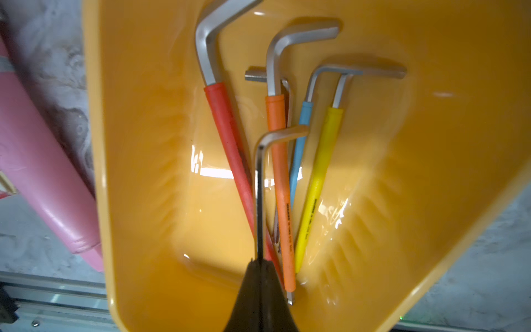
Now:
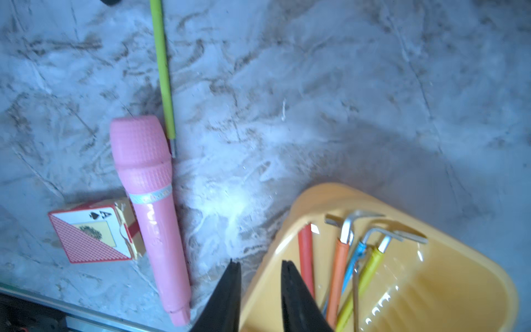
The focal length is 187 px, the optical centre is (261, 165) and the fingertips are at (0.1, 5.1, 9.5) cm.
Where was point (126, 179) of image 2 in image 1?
out of view
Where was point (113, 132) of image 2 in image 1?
out of view
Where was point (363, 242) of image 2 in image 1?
[309, 97]
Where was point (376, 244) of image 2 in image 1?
[330, 99]
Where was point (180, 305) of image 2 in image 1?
[88, 239]
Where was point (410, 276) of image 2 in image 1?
[388, 143]
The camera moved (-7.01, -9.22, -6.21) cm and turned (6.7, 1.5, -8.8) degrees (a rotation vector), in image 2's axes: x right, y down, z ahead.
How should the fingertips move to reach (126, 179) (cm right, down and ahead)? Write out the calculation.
Same point in image 1: out of view, so can't triangulate
Depth by eye ≈ 15.7 cm
Right of the camera = (x - centre x) · depth / focal length = (126 - 261) · 15.7 / 187 = -11.3 cm
Down from the camera = (y - centre y) · depth / focal length = (179 - 165) · 15.7 / 187 = 1.2 cm
From the fingertips = (right, down, depth) - fingertips = (-11.3, 1.2, 15.7) - (0.1, 5.1, 9.5) = (-11.4, -3.9, 6.2) cm
Between the fingers? no
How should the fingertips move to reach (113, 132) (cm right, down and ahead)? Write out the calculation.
Same point in image 1: out of view, so can't triangulate
Depth by eye ≈ 14.9 cm
Right of the camera ≈ -11.9 cm
Down from the camera ≈ -2.5 cm
From the fingertips = (right, down, depth) - fingertips = (-11.9, -2.5, 14.9) - (0.1, 5.1, 9.5) = (-12.0, -7.6, 5.4) cm
Between the fingers? no
